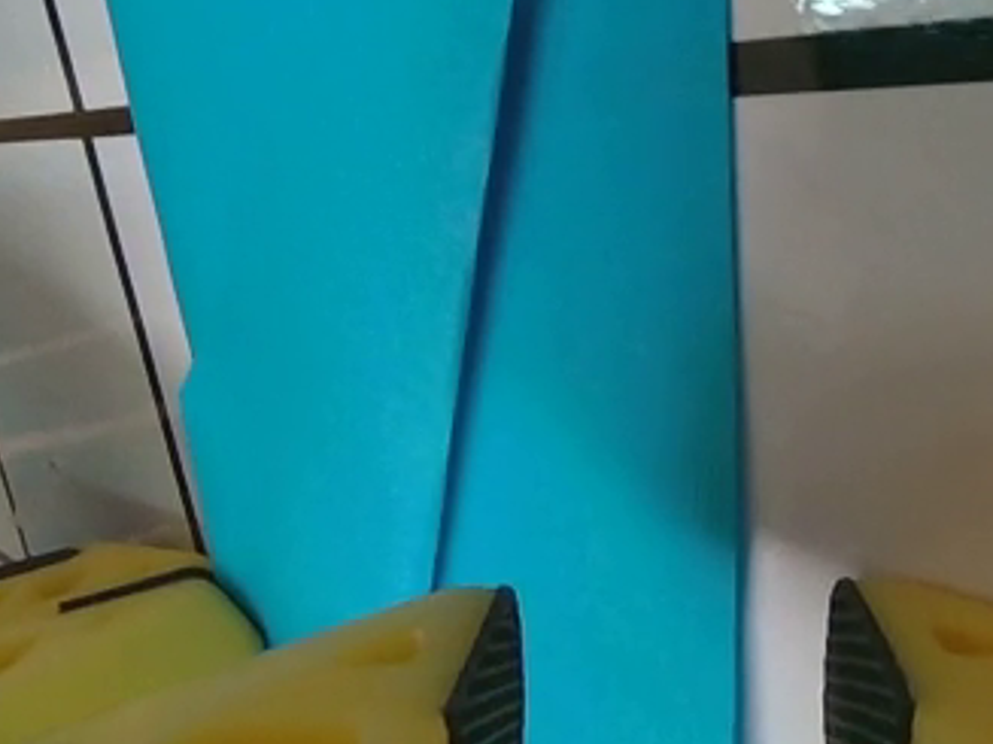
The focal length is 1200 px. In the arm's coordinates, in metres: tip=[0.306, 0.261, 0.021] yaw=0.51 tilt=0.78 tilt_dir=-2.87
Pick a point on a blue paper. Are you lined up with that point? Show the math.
Blue paper: pixel (596, 499)
Spot straight below the gripper: (759, 588)
Error right in the picture ≈ -0.017 m
Error up in the picture ≈ 0.002 m
Picture right, in the arm's axes = (cos(yaw), sin(yaw)) = (cos(0.51), sin(0.51)) = (0.873, 0.488)
Picture up, in the arm's axes = (-sin(yaw), cos(yaw)) = (-0.488, 0.873)
Move = error right × picture right + error up × picture up = -0.017 × (0.873, 0.488) + 0.002 × (-0.488, 0.873) = (-0.016, -0.007) m
Goal = tip + move = (0.306, 0.261) + (-0.016, -0.007) = (0.290, 0.254) m
Distance to move = √((-0.016)² + (-0.007)²) = 0.017 m
Lined up (within 0.02 m)? 0.017 < 0.02, so yes
